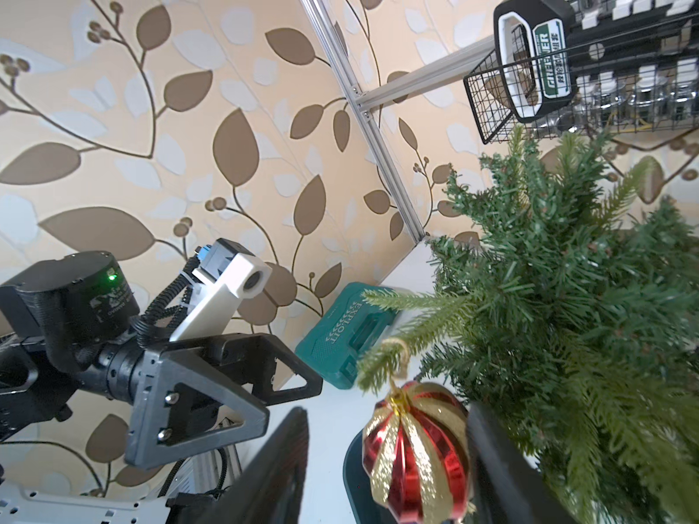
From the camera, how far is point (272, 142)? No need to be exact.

about 729 mm

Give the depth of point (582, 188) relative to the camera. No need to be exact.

about 185 mm

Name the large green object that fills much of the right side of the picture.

an artificial evergreen tree

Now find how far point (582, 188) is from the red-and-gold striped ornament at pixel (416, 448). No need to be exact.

about 188 mm

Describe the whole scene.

A red and gold striped ornament is between the dark gripper fingers at the bottom, beside an artificial evergreen tree on a white surface. A black robot arm with a gripper is on the left, and a teal case lies near the middle. The walls behind have a beige leaf-and-branch pattern, with a metal frame and a black wire basket toward the top.

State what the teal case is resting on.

The teal case is on the white surface.

